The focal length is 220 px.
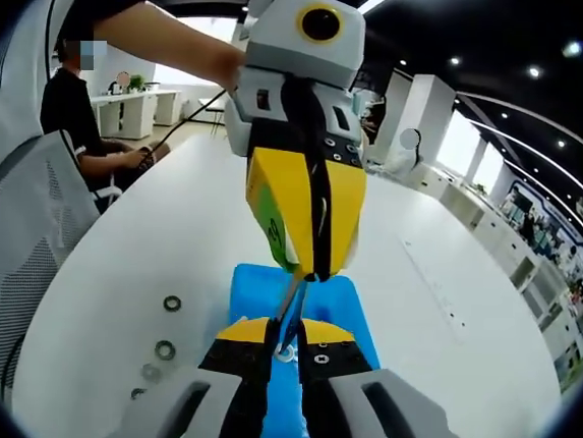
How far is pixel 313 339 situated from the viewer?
8.3 centimetres

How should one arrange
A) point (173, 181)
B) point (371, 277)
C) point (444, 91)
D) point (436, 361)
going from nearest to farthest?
point (436, 361) → point (371, 277) → point (173, 181) → point (444, 91)

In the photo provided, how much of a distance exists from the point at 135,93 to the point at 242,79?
381.6 cm

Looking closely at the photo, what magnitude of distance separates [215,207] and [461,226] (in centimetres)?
98.2

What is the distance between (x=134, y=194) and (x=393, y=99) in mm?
4723

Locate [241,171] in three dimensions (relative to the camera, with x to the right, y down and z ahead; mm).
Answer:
(-124, -119, 520)

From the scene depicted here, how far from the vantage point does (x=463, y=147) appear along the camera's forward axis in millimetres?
3649

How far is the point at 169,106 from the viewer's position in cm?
311.0

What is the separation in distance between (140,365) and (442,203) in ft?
10.528

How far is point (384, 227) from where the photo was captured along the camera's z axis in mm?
478

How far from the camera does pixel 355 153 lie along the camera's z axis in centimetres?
10.5

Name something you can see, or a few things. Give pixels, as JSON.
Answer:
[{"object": "person", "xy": [78, 127]}]

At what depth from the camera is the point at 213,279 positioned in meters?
0.233

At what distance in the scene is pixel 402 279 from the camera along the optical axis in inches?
12.98

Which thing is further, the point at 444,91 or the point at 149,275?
the point at 444,91

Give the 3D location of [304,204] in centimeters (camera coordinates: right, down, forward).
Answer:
(0.5, -0.6, 8.2)

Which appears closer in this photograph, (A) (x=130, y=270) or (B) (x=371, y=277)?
(A) (x=130, y=270)

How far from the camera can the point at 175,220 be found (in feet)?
0.980
